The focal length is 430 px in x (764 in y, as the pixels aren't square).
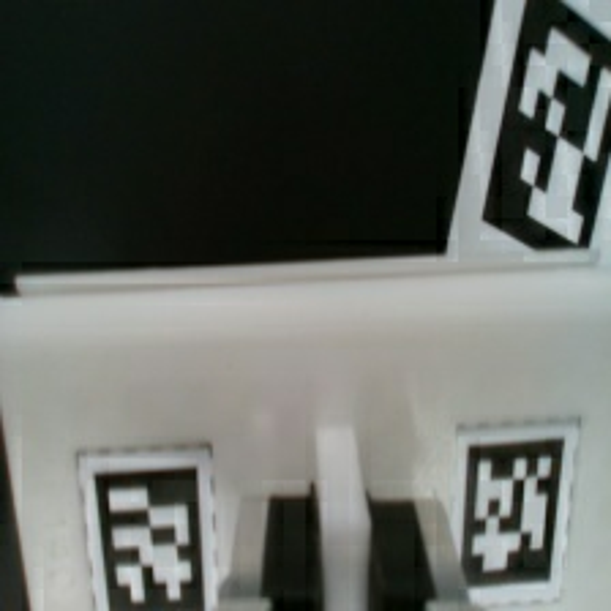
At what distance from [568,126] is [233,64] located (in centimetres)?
12.2

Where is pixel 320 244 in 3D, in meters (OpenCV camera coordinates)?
(0.004, -0.010, 0.141)

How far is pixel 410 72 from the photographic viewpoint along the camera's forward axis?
0.463ft

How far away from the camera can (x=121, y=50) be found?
12.0 cm

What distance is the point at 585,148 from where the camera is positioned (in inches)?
6.35

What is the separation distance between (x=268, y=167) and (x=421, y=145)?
0.052m

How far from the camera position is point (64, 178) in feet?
0.396

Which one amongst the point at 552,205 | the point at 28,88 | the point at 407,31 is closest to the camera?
the point at 28,88

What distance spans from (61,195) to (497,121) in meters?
0.140

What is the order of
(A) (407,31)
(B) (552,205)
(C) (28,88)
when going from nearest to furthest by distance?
(C) (28,88) < (A) (407,31) < (B) (552,205)

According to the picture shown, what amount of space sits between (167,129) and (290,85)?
0.037 m

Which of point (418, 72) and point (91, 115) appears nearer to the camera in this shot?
point (91, 115)

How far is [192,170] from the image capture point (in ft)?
0.422

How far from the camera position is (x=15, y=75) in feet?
0.376

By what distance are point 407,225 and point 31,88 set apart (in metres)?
0.115

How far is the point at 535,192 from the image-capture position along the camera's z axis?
15.9 centimetres

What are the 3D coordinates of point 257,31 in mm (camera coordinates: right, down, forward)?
(-15, -45, 128)

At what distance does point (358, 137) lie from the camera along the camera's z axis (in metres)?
0.140

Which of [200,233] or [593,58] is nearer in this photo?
[200,233]

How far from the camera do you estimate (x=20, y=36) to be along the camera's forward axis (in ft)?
0.373

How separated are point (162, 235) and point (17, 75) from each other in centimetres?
4.3

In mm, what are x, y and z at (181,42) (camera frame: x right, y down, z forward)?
(-37, -42, 123)

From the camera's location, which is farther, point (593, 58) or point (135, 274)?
point (593, 58)
